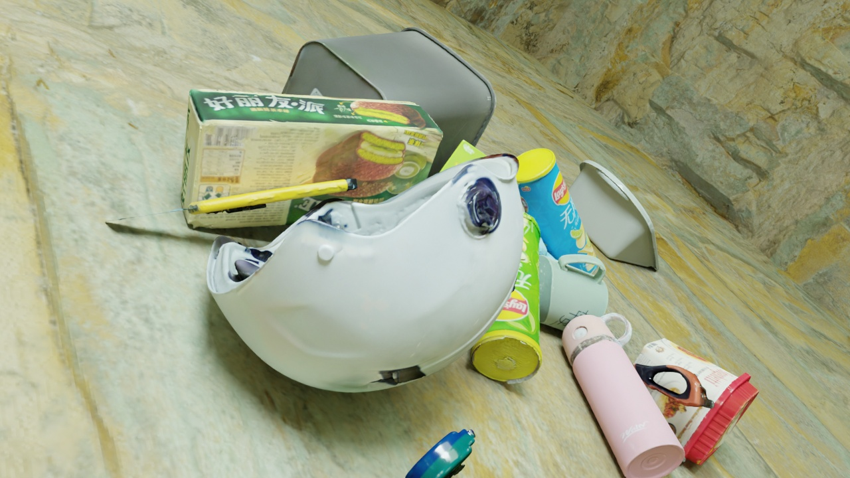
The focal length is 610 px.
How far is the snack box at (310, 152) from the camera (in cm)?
59.8
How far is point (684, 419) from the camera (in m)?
0.691
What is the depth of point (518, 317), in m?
0.655
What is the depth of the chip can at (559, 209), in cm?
90.1
